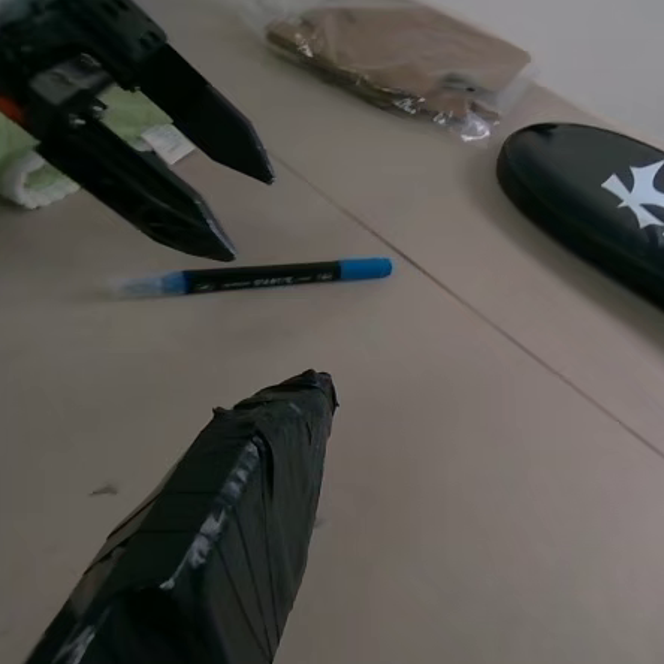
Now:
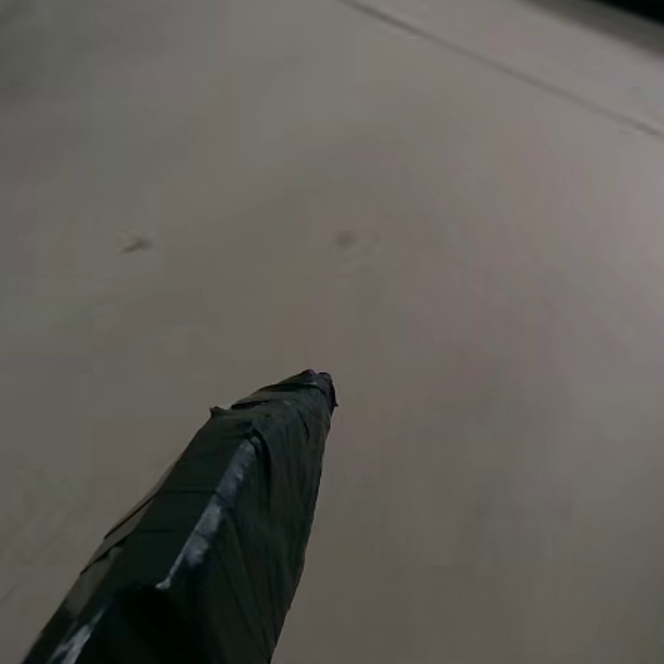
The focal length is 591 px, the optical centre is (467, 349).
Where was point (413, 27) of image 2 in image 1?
[464, 277]
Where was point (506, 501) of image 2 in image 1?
out of view
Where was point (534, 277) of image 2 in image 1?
[520, 596]
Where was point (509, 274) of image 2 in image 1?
[495, 588]
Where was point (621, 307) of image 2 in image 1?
[600, 651]
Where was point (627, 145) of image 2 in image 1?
[639, 448]
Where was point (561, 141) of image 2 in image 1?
[577, 431]
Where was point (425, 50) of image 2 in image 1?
[470, 303]
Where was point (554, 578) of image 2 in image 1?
out of view
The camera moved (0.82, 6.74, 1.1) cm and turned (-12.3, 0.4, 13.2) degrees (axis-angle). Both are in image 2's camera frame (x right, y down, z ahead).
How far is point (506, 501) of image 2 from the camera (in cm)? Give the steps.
Same point in image 1: out of view, so can't triangulate
Depth ≈ 16.9 cm
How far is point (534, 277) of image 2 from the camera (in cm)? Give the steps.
Same point in image 1: (520, 596)
Lens distortion: small
Corrected for the turn = (520, 596) rotated by (12.3, -0.4, -13.2) degrees = (550, 442)
Shift in y = 442 − 277 = 165 px
Pixels from centre = 442 − 349 = 93 px
Depth = (focal length × move down − pixels from centre × move ahead) / shift = (591 × 6.74 − 93 × 1.1) / 165 = (3983.34 − 102.3) / 165 = 3881.04 / 165 = 23.5 cm
